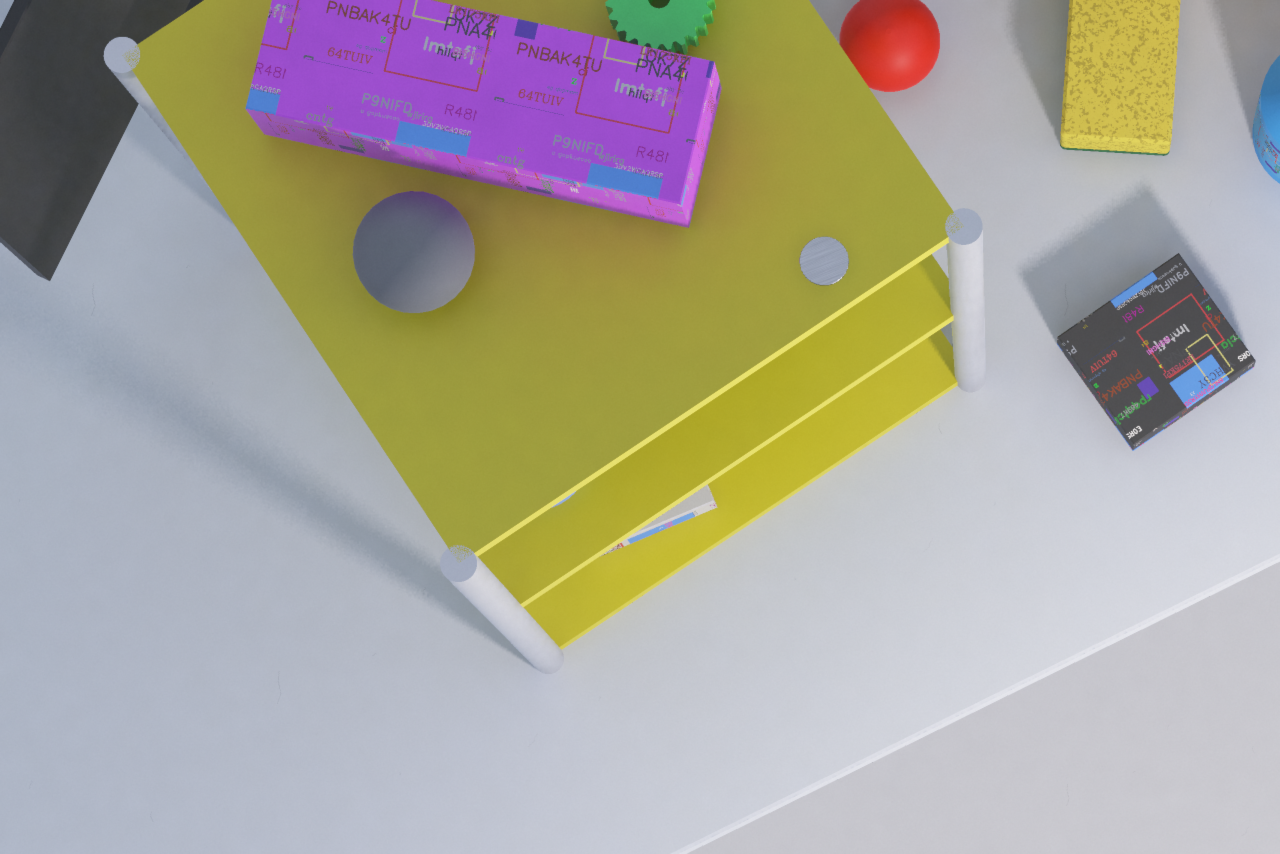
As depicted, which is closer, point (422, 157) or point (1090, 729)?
point (422, 157)

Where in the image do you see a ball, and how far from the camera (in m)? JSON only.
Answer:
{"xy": [891, 42], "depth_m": 3.098}

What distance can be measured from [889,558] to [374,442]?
0.297m

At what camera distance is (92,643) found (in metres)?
3.141

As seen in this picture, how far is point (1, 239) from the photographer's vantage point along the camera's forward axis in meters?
2.897

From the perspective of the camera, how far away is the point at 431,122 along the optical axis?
2566 millimetres

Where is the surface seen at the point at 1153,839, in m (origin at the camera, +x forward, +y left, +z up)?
(3.973, -0.366, -0.294)

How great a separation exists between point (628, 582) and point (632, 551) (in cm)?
1.7

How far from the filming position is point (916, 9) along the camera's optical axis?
10.197 ft

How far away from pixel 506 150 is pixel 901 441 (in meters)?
0.616

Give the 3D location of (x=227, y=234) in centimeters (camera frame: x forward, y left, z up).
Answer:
(316.6, 23.4, 10.9)

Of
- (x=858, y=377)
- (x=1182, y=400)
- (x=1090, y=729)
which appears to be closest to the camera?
(x=858, y=377)

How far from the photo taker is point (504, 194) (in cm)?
262.9

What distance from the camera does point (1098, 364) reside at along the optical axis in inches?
121.83

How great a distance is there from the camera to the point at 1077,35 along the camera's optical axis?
10.199 ft

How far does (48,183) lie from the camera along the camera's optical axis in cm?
292.8

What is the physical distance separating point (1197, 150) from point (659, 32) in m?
0.608

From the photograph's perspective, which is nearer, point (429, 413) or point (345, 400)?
point (429, 413)
